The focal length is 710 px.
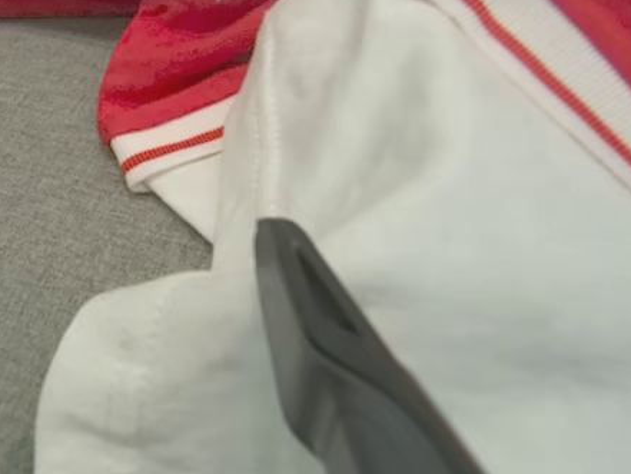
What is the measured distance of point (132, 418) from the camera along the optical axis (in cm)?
12.1

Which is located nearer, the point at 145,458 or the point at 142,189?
the point at 145,458

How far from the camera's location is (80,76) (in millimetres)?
199

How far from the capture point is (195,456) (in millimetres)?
125

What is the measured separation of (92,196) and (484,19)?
0.307 ft

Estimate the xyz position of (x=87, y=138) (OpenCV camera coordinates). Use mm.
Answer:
(-59, -26, 183)

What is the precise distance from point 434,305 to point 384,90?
44 mm

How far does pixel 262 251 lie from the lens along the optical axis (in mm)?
104

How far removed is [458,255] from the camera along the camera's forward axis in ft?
0.40

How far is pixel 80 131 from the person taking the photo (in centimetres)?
18.4

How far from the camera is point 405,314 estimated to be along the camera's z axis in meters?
0.12

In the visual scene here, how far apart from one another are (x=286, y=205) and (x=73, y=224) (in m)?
0.06

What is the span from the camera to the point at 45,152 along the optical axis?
0.18 metres

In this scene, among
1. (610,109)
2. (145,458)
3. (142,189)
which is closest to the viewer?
(145,458)

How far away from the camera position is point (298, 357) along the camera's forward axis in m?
0.09

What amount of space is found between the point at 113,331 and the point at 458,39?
8.3 cm

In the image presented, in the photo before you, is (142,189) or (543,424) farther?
(142,189)

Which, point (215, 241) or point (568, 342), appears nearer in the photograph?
point (568, 342)

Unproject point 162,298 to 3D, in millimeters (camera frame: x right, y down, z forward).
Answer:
(-27, 12, 128)

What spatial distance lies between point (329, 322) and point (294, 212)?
5.4cm

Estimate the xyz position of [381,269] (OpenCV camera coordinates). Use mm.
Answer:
(10, 5, 120)

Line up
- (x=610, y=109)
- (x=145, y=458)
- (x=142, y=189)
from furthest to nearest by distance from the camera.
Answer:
(x=142, y=189)
(x=610, y=109)
(x=145, y=458)

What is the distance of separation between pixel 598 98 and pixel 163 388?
92mm
